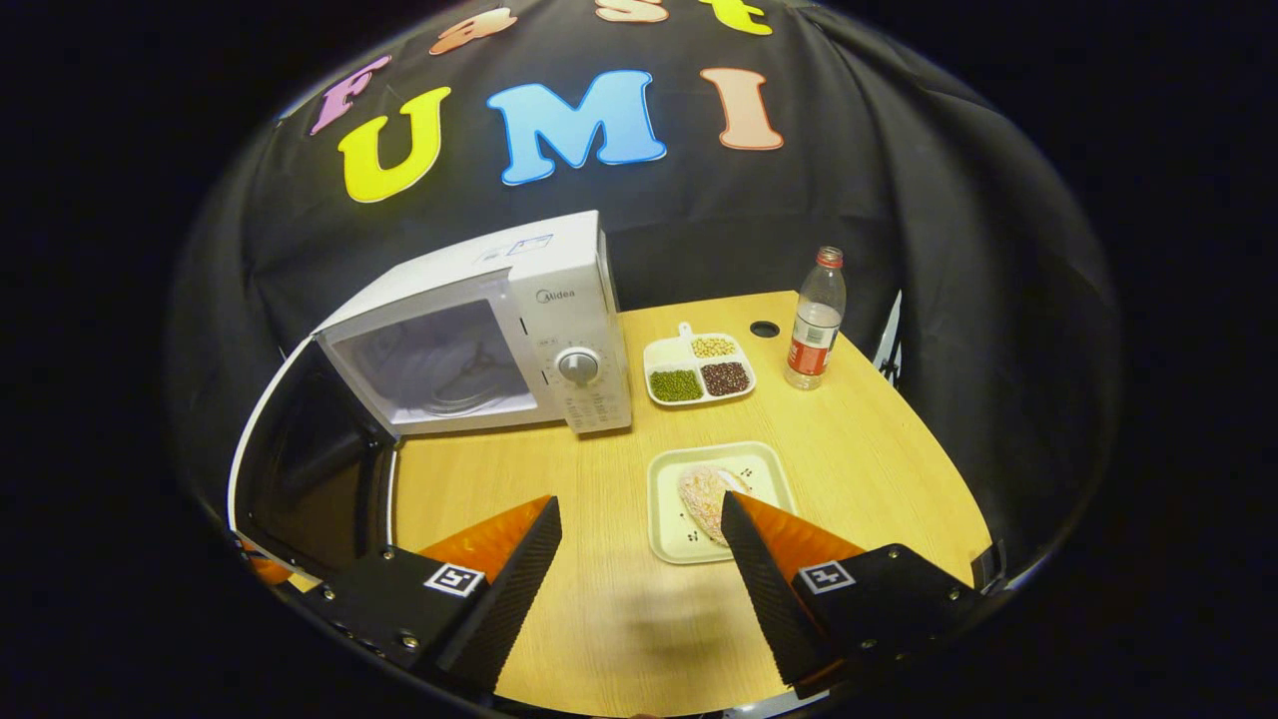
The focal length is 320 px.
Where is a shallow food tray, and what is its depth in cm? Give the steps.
Pixel: (667, 353)
Opposite edges: (644, 367), (746, 357)
Size in the image = √((746 - 644)² + (367 - 357)²) = 102 px
True size ≈ 16.2 cm
Distance from the camera = focal length · true size / size in the image = 320 · 16.2 / 102 = 50.8 cm
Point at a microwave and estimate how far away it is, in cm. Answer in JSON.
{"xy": [476, 343], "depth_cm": 54.0}
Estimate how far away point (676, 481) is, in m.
0.345
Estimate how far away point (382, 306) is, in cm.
25.6
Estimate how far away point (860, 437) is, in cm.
34.2
